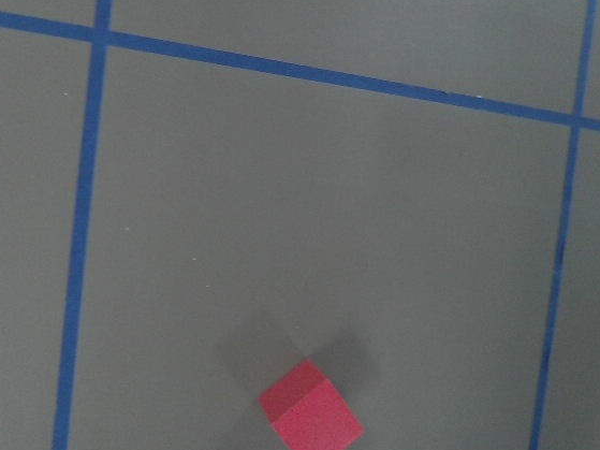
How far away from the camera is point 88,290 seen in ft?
1.119

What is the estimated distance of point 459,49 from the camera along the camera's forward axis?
0.419m

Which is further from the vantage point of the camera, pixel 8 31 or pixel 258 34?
pixel 258 34

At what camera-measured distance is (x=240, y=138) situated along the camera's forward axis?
36.8 cm

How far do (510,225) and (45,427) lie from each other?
400 mm

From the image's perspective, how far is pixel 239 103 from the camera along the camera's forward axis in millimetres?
367

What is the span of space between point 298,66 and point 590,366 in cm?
38.6

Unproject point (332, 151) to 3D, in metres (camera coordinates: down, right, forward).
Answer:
(-0.057, 0.025, 0.390)

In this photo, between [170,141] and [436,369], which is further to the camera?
[436,369]

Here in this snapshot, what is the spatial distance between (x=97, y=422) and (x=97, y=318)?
7.5 cm

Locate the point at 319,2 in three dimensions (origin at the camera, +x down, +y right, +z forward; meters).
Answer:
(-0.168, 0.014, 0.382)

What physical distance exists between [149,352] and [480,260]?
28.2 centimetres

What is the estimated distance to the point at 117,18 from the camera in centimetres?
34.0

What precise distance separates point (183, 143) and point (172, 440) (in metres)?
0.218

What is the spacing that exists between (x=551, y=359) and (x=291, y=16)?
375 millimetres

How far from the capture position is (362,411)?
0.406 m

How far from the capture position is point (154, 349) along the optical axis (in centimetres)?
35.5

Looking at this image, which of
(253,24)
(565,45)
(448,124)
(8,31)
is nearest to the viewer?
(8,31)

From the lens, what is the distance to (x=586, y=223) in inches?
18.30

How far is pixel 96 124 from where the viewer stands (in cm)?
33.8

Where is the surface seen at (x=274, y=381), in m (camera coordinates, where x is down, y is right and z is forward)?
(0.122, -0.020, 0.383)

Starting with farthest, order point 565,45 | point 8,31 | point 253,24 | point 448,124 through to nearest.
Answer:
1. point 565,45
2. point 448,124
3. point 253,24
4. point 8,31

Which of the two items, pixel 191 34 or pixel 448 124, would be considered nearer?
pixel 191 34
